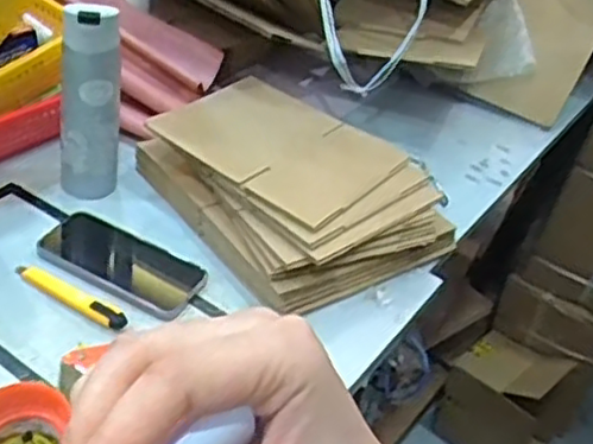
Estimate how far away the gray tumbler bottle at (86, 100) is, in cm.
87.8
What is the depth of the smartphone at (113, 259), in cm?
82.7
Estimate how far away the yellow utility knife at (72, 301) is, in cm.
77.5
